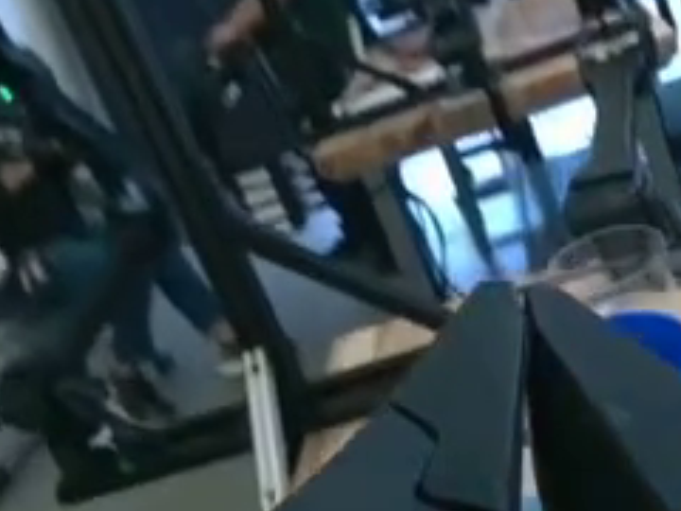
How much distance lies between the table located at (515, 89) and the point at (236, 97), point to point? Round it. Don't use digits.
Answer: Seventy-four centimetres.
